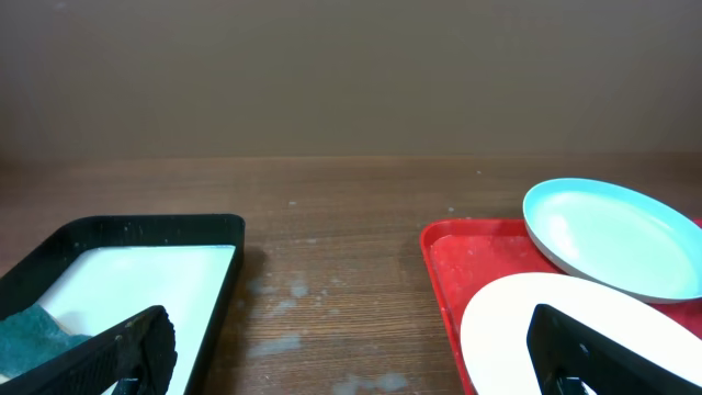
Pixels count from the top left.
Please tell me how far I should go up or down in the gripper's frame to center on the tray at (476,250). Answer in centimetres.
down by 15 centimetres
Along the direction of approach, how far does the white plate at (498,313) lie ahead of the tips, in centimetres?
about 16 centimetres
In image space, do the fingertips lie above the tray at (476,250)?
nope
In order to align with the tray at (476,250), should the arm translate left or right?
right
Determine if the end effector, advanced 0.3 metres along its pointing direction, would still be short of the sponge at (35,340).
nope
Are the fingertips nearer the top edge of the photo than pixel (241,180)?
nope
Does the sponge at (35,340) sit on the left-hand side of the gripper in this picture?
yep
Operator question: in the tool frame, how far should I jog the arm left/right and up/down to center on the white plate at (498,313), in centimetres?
right by 12 centimetres, then down by 15 centimetres
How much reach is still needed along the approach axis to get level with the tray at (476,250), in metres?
about 0.26 metres
